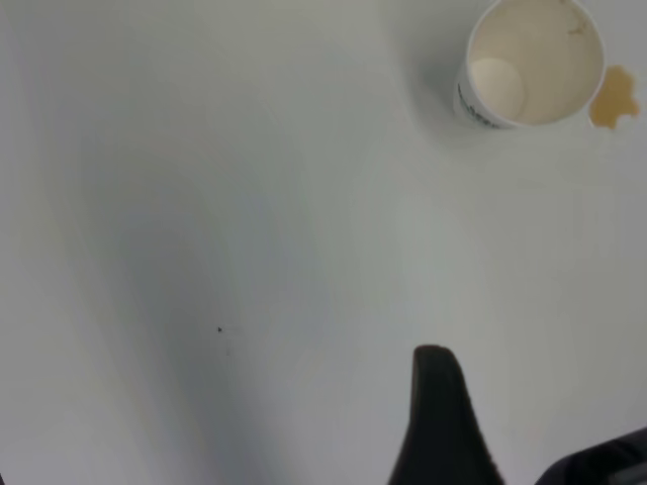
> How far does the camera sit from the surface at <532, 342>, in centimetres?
The camera is 52.9 cm from the surface at <532, 342>.
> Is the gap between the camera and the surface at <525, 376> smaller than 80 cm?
yes
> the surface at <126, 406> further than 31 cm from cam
yes
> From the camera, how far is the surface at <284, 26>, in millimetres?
Approximately 514 mm.
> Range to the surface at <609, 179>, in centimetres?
The surface at <609, 179> sits about 52.5 cm away.
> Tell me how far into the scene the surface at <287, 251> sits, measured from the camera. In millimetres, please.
The depth is 520 mm.
